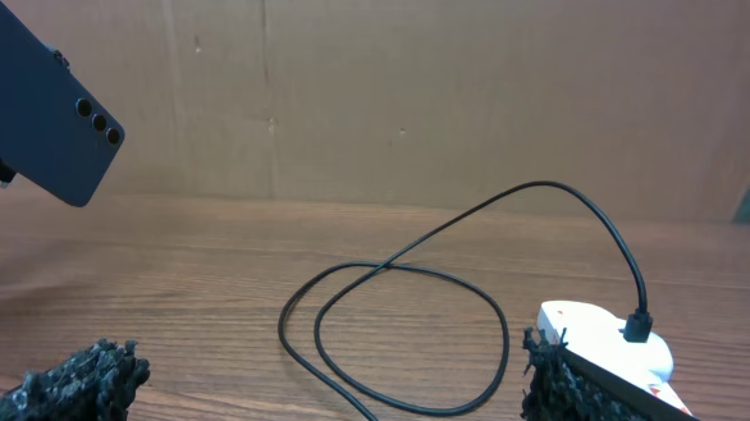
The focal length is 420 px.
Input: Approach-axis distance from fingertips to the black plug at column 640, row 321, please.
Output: 5.9in
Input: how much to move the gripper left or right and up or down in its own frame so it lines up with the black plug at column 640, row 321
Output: right: 7.9in, down: 4.3in
